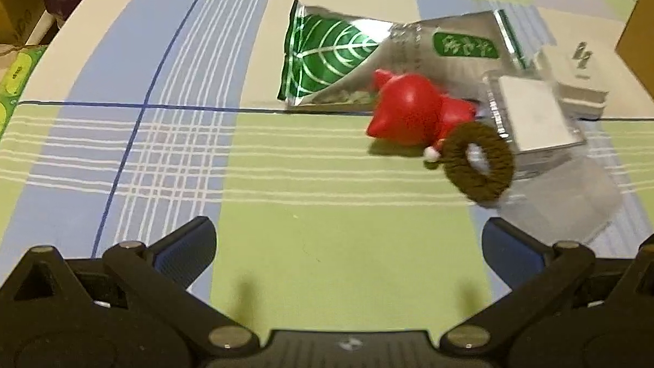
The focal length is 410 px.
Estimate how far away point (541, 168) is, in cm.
25.4
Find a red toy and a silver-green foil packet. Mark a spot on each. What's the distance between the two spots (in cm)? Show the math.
Red toy: pixel (413, 114), depth ≈ 24.3 cm
Silver-green foil packet: pixel (334, 52), depth ≈ 27.5 cm
Difference across the image ≈ 6.5 cm
Depth difference = 27.5 - 24.3 = 3.2 cm
Total distance = √(difference across the image² + depth difference²) = √(6.5² + 3.2²) = 7.2 cm
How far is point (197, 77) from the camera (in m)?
0.291
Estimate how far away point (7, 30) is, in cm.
68.7
